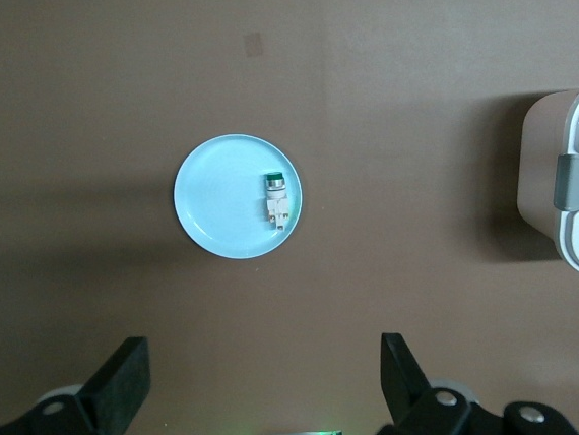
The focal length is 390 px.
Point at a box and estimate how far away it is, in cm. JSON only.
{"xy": [573, 185], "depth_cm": 43.5}
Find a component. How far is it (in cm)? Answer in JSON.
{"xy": [274, 198], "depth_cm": 55.5}
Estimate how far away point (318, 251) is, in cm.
60.7
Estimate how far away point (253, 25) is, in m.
0.54
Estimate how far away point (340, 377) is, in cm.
65.5
